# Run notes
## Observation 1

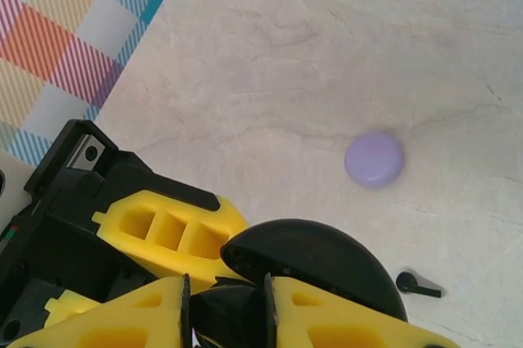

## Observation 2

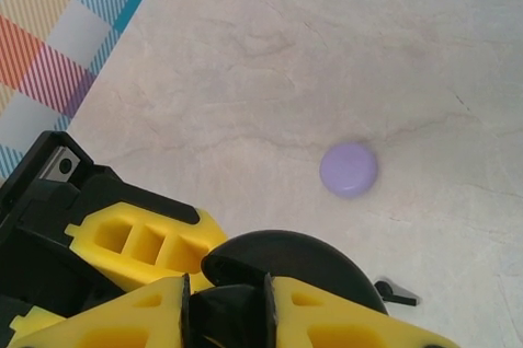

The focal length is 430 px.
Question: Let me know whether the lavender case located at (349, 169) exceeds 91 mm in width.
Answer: no

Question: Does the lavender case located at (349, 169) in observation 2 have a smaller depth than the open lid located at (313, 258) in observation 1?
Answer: no

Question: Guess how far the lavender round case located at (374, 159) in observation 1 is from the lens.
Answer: 370 mm

